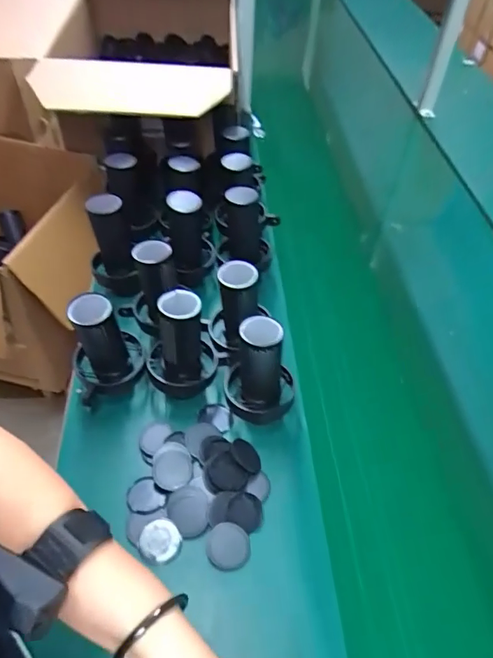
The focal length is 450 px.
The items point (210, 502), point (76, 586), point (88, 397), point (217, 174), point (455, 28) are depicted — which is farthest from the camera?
point (455, 28)

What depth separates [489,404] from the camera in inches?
53.73

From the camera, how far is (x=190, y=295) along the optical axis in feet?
1.958

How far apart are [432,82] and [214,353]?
48.93 inches

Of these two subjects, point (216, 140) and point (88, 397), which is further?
point (216, 140)

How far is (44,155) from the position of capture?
3.527 ft

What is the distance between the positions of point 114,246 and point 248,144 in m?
0.345

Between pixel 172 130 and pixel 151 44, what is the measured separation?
22.47 inches

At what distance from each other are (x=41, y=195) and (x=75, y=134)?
0.713 ft

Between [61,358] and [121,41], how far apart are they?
1.036 metres

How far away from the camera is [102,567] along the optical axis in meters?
0.299

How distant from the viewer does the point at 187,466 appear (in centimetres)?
59.3

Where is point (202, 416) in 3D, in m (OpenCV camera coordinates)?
(-0.065, 0.131, 0.658)

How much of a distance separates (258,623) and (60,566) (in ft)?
1.326

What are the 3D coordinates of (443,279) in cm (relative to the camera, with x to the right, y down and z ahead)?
(82.1, -19.8, 188.8)

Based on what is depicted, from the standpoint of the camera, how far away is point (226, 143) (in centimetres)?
91.1

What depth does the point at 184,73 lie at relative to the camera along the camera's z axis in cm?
97.8

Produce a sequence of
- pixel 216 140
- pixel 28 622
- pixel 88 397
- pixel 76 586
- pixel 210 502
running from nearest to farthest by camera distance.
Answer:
pixel 28 622 < pixel 76 586 < pixel 210 502 < pixel 88 397 < pixel 216 140

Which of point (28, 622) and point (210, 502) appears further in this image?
point (210, 502)

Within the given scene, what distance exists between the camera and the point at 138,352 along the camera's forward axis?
0.664 meters

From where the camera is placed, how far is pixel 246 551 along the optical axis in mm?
526

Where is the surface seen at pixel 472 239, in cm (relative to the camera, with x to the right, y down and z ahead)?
(85.3, -33.3, 172.2)

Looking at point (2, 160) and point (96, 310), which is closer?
point (96, 310)
